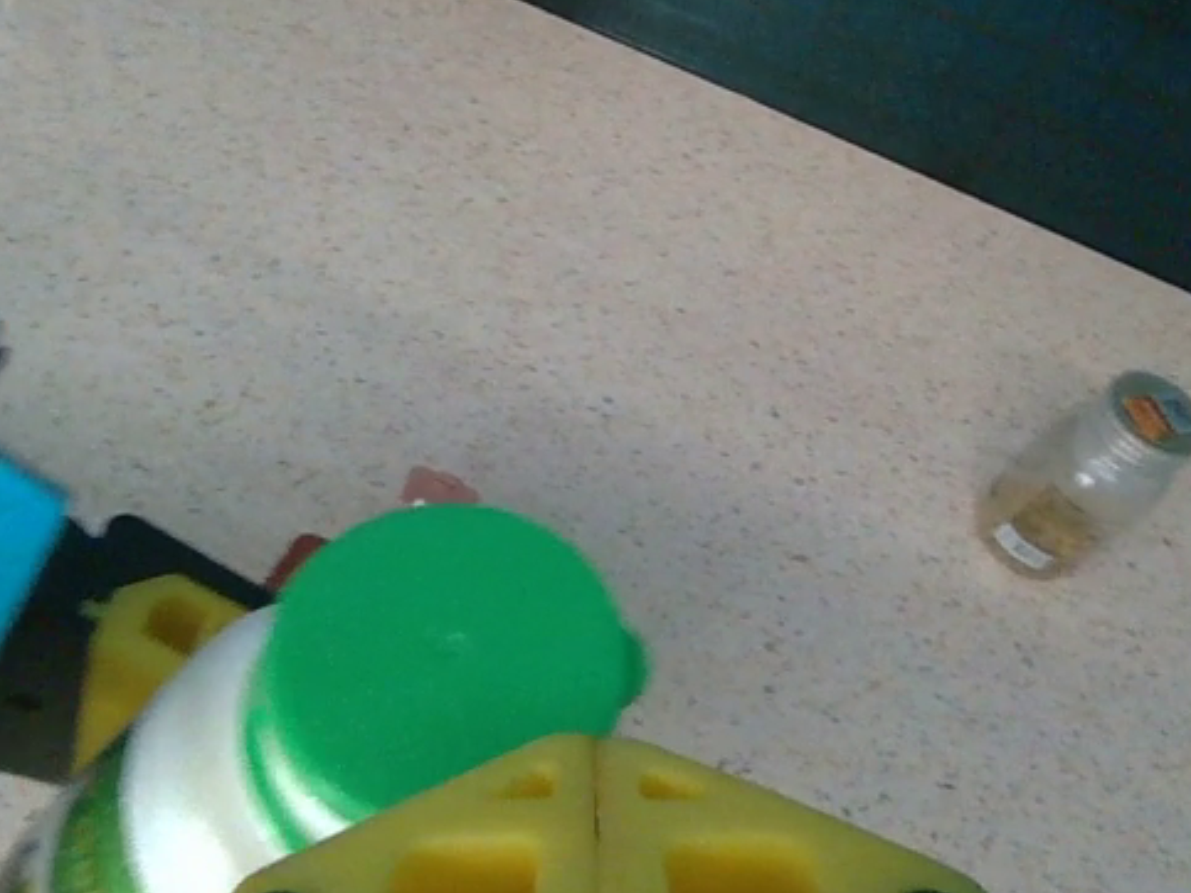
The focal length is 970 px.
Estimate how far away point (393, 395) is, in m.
0.421
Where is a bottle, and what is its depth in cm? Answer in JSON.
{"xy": [1105, 462], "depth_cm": 36.2}
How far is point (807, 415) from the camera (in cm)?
45.2
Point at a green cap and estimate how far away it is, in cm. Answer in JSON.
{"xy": [447, 635], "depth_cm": 10.3}
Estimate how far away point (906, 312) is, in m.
0.503
